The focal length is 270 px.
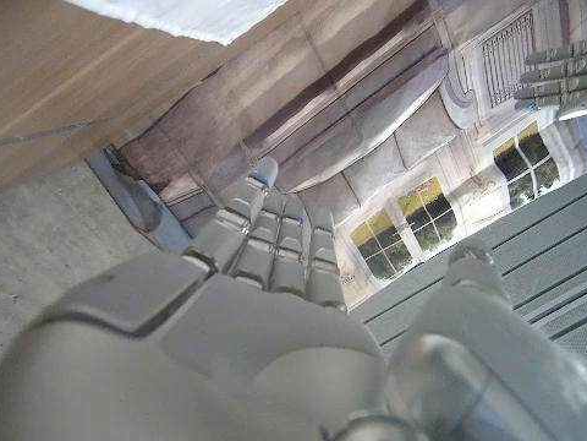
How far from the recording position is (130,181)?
81.0 centimetres

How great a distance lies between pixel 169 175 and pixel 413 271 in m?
0.892

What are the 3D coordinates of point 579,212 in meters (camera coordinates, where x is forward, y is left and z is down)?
(0.860, -0.969, -0.024)

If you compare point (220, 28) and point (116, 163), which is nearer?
point (220, 28)

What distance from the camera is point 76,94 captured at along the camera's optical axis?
31.3 cm

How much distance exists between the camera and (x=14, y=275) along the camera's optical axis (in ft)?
1.552

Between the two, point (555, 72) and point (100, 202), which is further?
point (100, 202)

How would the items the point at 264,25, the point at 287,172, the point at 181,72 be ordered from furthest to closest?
1. the point at 287,172
2. the point at 264,25
3. the point at 181,72

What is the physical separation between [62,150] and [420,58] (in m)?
0.831

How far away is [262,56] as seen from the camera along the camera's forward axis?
73.6cm

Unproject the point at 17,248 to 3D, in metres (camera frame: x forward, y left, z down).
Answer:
(0.499, 0.473, 0.045)

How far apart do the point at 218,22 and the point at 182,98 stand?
429mm

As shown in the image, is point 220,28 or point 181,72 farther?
point 181,72

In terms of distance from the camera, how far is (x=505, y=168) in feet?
2.868

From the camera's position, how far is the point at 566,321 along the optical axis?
0.792m

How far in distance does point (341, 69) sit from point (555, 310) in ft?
3.184

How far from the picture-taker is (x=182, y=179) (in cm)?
86.3

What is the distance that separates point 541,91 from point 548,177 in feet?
2.383

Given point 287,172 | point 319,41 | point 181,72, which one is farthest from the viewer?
point 287,172

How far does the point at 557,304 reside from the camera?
817mm

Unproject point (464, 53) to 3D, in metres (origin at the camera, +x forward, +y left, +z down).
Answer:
(0.735, -0.473, -0.425)

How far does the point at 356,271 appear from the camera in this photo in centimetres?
100.8

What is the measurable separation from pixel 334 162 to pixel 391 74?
10.56 inches
